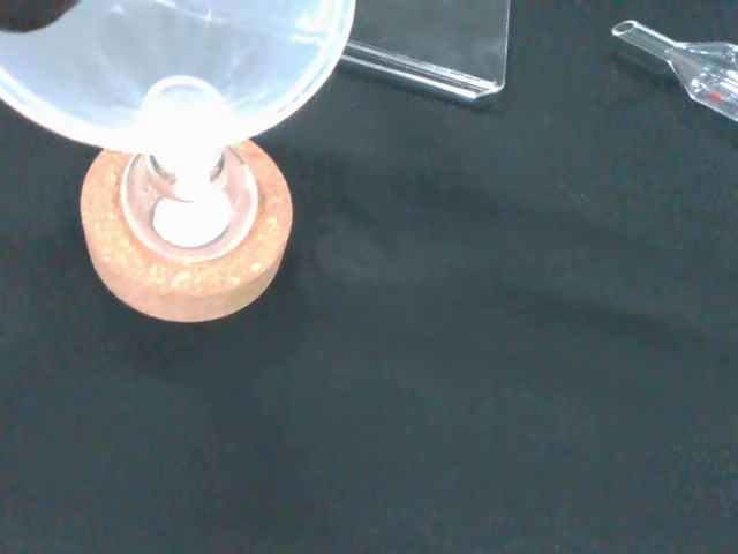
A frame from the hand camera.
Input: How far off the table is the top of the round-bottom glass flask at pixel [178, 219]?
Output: 2.3 in
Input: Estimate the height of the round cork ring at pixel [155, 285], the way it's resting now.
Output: 1.2 in
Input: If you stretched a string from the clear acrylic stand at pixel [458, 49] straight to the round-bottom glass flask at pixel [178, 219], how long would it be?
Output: 7.9 in
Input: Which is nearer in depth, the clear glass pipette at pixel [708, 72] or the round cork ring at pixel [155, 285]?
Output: The round cork ring
